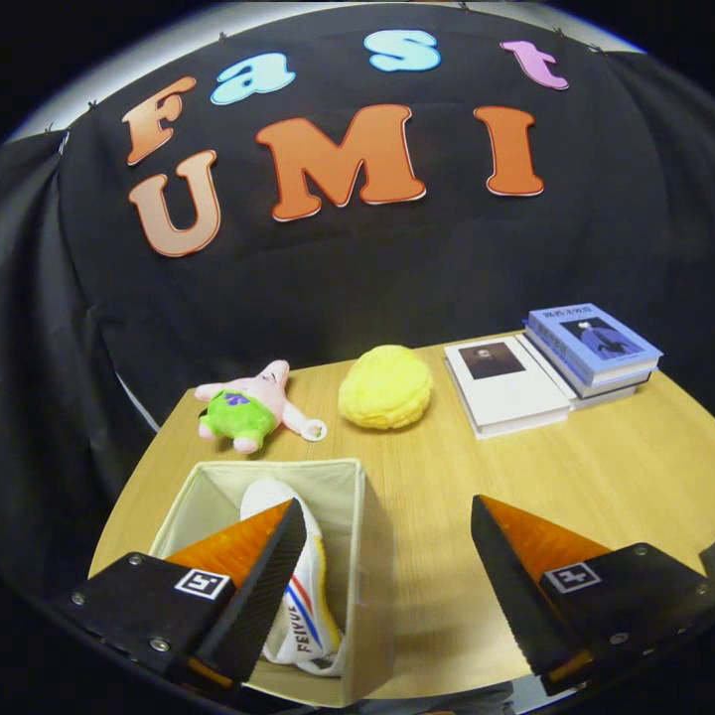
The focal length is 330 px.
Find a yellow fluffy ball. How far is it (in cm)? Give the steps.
Location: (385, 387)
Endpoints: (339, 387), (432, 387)
Apparent size = 432 − 339 = 93 px
Real size ≈ 14.7 cm
Depth = focal length × real size ÷ apparent size = 330 × 14.7 ÷ 93 = 52.2 cm
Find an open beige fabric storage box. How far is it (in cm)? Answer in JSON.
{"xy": [337, 475], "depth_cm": 26.4}
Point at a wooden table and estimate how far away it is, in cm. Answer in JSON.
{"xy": [636, 466], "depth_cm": 35.1}
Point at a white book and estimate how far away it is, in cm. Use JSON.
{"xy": [506, 385], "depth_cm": 53.3}
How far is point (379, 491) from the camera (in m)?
0.42
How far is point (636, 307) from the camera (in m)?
0.80
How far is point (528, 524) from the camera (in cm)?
10.8
